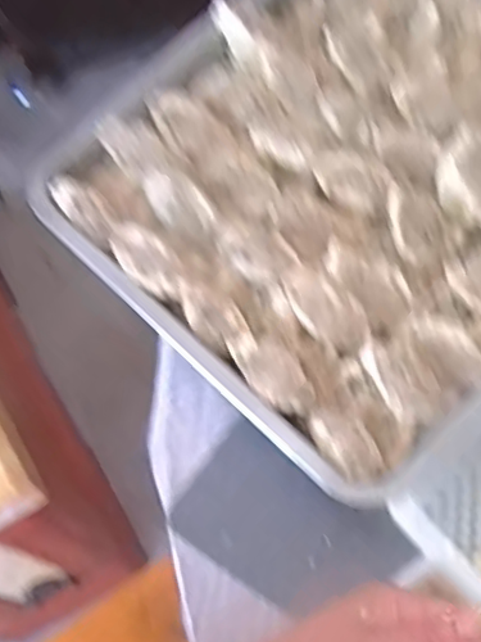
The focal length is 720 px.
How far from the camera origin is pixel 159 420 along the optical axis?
0.513 metres

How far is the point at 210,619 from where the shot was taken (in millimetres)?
439

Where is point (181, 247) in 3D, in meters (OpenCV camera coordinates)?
(-0.037, -0.045, 0.517)

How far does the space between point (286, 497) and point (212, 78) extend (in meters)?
0.293

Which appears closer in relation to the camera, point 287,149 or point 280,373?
point 280,373

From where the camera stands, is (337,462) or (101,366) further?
(101,366)

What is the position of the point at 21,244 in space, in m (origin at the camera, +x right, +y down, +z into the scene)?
(-0.367, -0.116, 1.356)

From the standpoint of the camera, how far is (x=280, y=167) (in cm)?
53.8

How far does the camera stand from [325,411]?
0.448 metres

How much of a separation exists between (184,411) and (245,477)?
0.065 metres

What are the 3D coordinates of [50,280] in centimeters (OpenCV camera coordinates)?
(-32.3, -5.7, 135.5)

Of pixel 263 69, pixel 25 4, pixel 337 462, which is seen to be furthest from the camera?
pixel 25 4

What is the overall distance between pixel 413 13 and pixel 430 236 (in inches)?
7.83

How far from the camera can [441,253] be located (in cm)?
47.4

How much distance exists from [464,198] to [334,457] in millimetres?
190

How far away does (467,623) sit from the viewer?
258 mm

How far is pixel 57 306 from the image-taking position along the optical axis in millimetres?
1350

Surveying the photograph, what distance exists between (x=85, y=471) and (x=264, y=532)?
2.520 ft

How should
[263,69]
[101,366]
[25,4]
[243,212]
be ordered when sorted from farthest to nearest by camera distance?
[25,4] → [101,366] → [263,69] → [243,212]

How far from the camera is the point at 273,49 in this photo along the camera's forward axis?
0.562 metres

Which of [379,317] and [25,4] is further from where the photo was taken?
[25,4]

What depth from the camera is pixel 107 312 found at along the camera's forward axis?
1320 mm

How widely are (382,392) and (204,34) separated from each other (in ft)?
0.992
